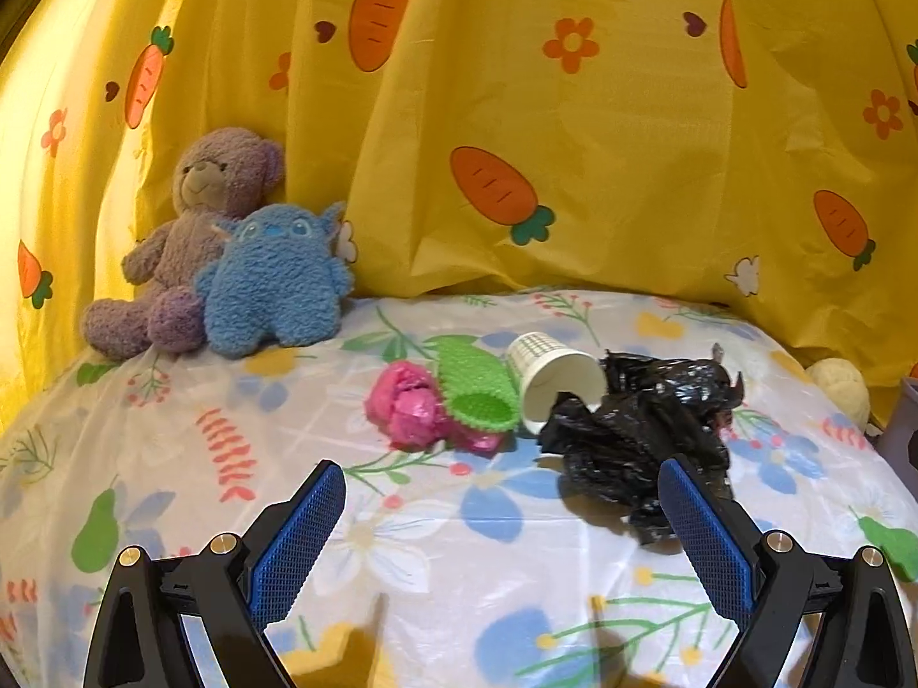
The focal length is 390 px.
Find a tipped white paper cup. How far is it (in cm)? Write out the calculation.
Pixel: (555, 376)
Opposite edges: (518, 389), (590, 354)
Span in pixels = √((590 − 518)² + (389 − 354)²) = 80 px
Actual span ≈ 5.6 cm
Distance from the camera = focal length × actual span ÷ span in pixels = 390 × 5.6 ÷ 80 = 27.3 cm
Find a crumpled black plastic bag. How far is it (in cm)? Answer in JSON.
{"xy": [641, 433], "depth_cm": 20.1}
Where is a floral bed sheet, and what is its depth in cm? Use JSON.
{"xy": [443, 588], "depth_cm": 17.4}
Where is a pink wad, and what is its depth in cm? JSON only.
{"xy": [408, 408], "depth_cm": 25.2}
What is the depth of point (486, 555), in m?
0.196
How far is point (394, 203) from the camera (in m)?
0.395
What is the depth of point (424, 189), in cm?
41.4
